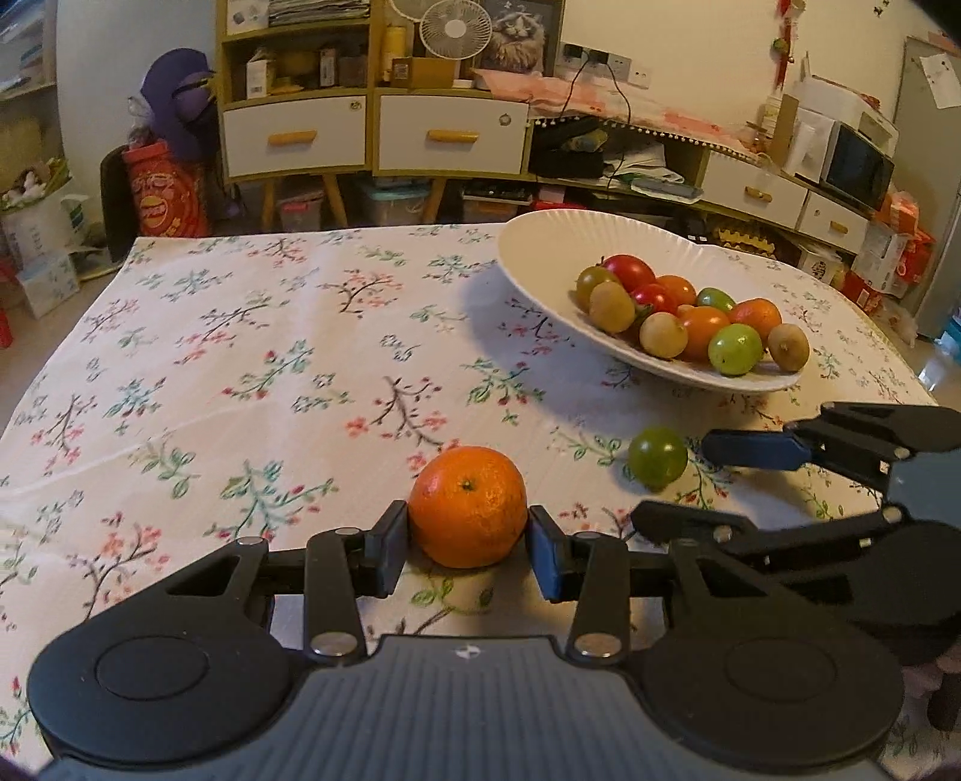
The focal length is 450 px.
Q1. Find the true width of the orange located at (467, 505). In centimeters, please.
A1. About 4 centimeters across.

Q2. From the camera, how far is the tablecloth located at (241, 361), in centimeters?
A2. 22 centimeters from the camera.

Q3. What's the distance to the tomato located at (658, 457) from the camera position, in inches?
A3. Approximately 7 inches.

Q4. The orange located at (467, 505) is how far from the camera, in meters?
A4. 0.13 meters, roughly.

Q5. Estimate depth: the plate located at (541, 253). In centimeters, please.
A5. 28 centimeters or so.

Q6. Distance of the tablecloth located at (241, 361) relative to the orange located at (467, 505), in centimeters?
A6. Around 16 centimeters.

